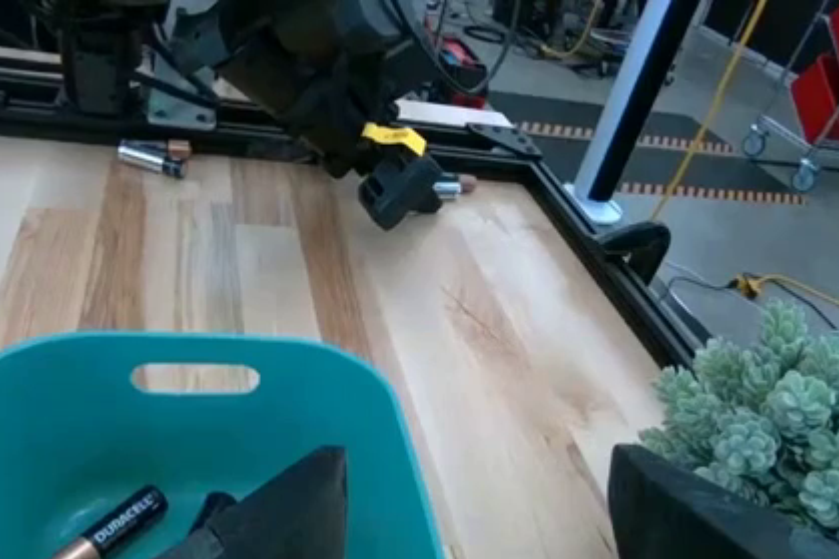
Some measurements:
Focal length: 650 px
### If this image were mirrored left-to-right, would the plant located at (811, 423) then be to the right or left of the copper-topped Duracell battery located at (145, 507)?
Left.

### If a pointer landed on the plant when it was meant for the copper-topped Duracell battery located at (145, 507), which direction would correct it, left or right?
Left.

### With scissors working up from the picture's bottom, which of the copper-topped Duracell battery located at (145, 507) or the plant do they reach first?
The copper-topped Duracell battery.

